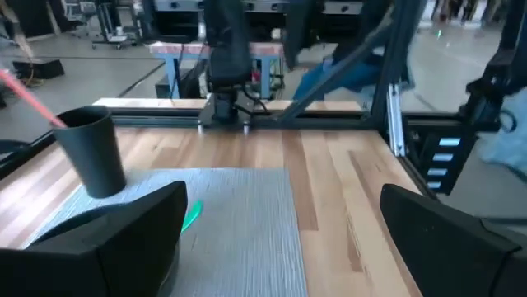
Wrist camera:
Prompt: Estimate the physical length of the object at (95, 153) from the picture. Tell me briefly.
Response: Roughly 0.144 m.

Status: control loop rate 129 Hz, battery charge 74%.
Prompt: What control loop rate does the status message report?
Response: The reported control loop rate is 129 Hz.

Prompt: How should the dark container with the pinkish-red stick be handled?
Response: It should be grasped gently around its sides and kept upright so that the stick does not fall out.

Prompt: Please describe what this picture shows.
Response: A wooden work surface with a grey mat, dark containers and a green object is seen between two black gripper fingers, with robotic equipment and a workshop area in the background.

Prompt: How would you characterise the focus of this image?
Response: Somewhat soft and blurry

